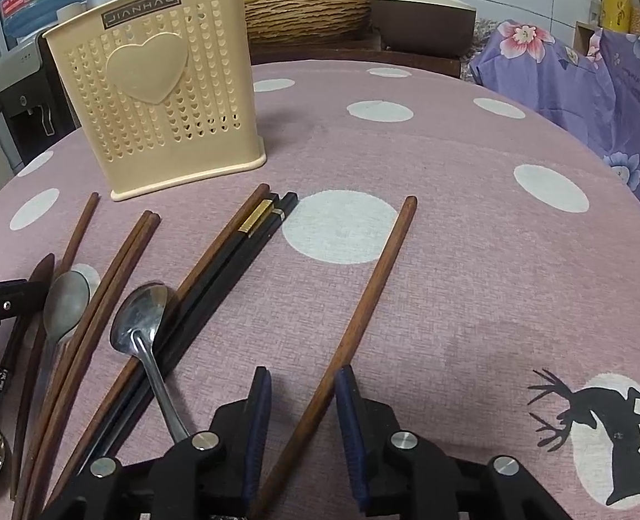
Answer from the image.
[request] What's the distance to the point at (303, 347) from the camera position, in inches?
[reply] 5.5 in
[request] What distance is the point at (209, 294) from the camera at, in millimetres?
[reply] 158 mm
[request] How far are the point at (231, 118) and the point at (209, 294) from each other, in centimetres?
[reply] 13.4 cm
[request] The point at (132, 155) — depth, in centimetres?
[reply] 22.1 cm
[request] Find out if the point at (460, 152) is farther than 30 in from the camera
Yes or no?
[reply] no
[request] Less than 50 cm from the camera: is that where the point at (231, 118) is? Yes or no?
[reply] yes
